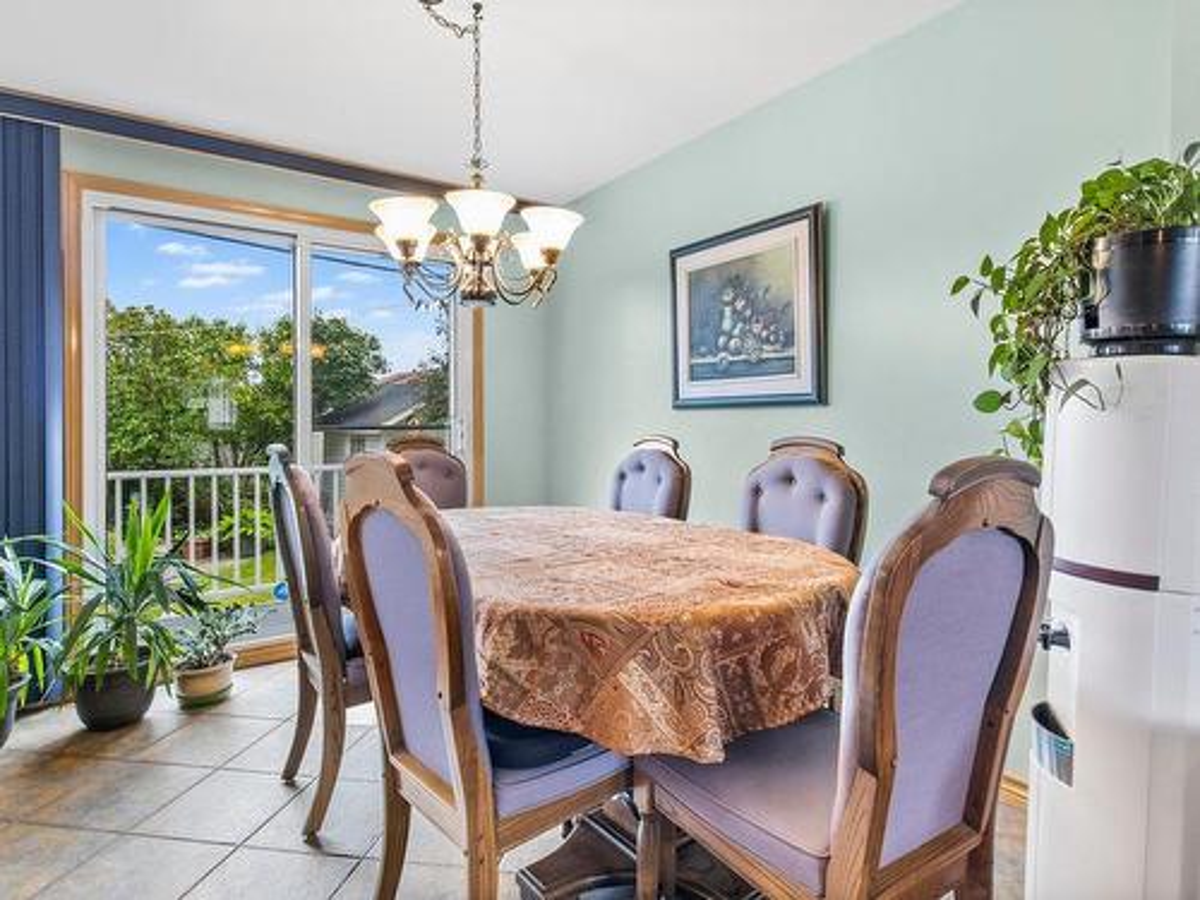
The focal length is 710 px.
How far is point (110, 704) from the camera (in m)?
2.70
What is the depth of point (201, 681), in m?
2.94
